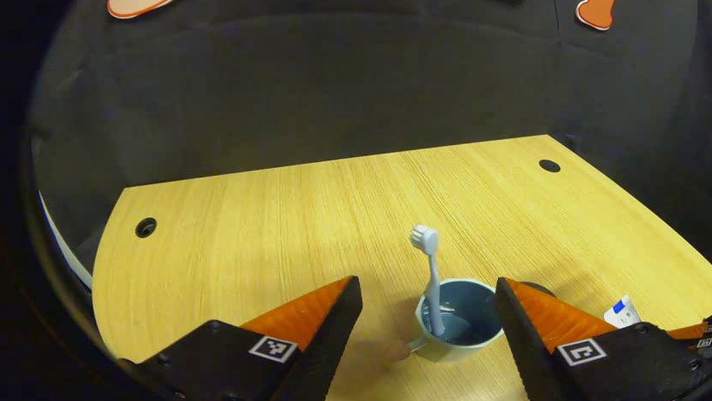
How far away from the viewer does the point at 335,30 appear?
32.4 cm

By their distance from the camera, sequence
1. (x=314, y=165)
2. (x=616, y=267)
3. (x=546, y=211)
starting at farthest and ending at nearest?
(x=314, y=165), (x=546, y=211), (x=616, y=267)

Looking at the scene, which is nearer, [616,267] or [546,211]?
[616,267]

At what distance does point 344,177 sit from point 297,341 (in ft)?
1.377

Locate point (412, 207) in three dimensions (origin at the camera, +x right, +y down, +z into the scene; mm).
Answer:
(91, 14, 434)

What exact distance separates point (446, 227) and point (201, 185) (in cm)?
46.7

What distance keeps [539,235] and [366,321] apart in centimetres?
30.9

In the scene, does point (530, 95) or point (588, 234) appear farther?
point (530, 95)

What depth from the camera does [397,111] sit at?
45.9 centimetres

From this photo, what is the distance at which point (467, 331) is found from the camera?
0.263m

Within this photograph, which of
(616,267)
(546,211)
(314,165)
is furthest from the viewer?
(314,165)

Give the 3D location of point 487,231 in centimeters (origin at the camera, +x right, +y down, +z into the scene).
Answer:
(20.1, 6.1, 38.5)

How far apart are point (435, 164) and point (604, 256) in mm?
383

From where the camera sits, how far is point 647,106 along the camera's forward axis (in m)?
0.463

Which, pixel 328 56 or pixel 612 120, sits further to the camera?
pixel 612 120

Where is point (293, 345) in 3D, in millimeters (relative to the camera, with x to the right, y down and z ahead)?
(-27, 60, 85)

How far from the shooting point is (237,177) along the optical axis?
0.501 meters

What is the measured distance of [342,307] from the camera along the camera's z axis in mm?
123

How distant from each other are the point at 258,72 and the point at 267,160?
18.8 centimetres

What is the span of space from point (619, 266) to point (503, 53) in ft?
1.650

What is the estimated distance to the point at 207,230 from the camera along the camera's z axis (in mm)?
406

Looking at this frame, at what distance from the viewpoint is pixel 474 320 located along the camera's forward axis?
0.259 m

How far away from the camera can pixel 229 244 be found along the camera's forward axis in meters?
0.389
